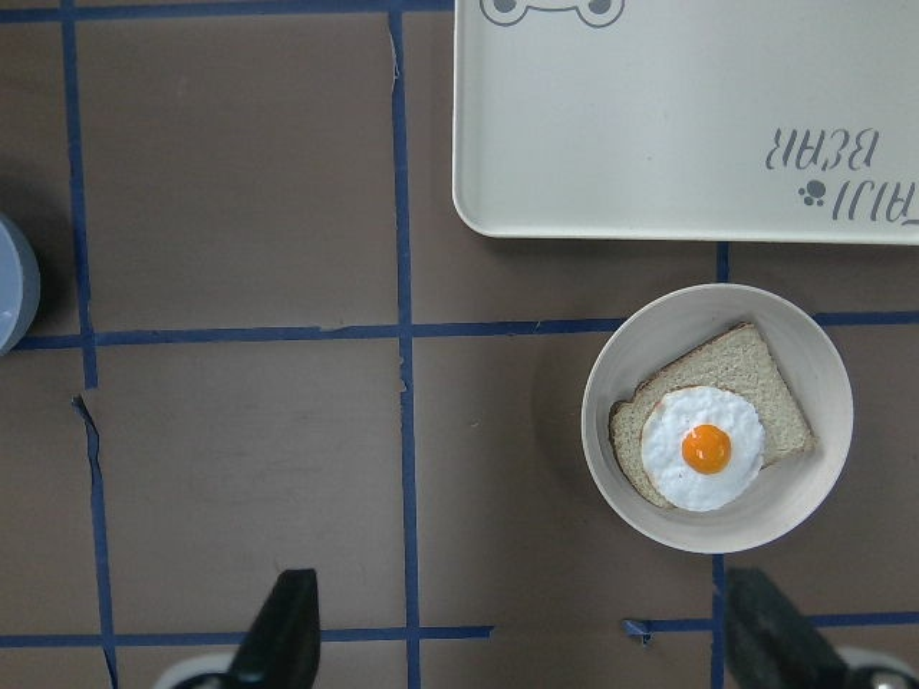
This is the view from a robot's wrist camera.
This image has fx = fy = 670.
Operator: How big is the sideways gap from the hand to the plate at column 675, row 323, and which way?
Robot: Should be 14.0 cm right.
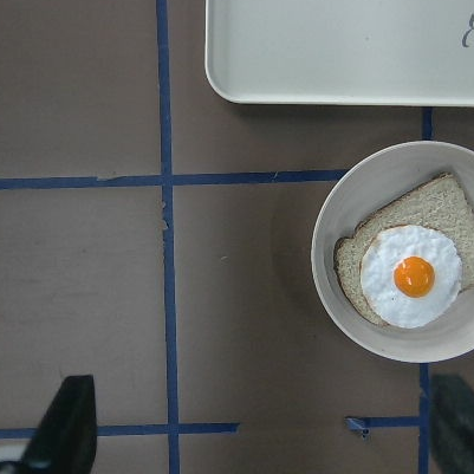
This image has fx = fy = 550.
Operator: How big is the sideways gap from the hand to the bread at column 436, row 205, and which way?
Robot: Should be 18.2 cm right.
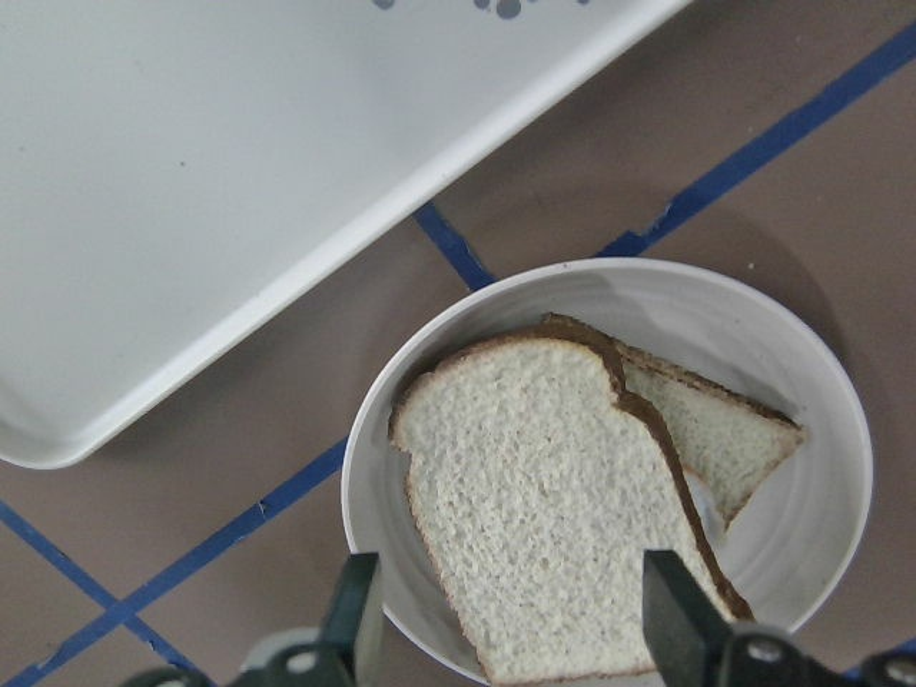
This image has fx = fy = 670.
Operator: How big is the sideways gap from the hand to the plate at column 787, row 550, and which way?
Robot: Should be 12.0 cm right.
